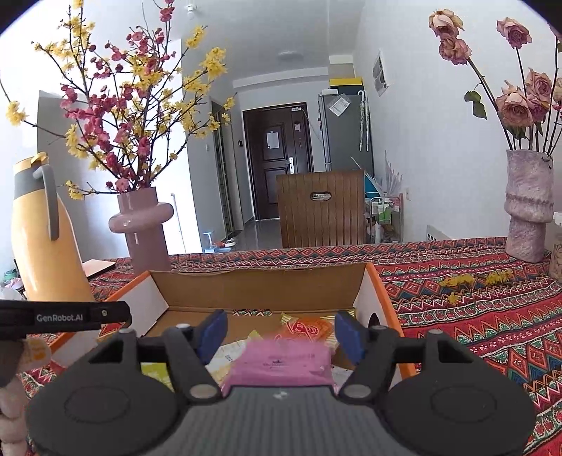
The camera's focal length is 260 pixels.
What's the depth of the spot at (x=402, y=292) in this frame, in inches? About 14.4 inches.
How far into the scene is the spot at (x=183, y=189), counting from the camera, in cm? About 265.9 centimeters.
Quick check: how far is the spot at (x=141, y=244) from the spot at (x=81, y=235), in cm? About 356.7 centimeters.
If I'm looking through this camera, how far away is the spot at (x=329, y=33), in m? About 2.215 meters.
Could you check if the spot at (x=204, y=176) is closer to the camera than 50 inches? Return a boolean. False
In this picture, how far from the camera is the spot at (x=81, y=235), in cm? About 293.5 centimeters.
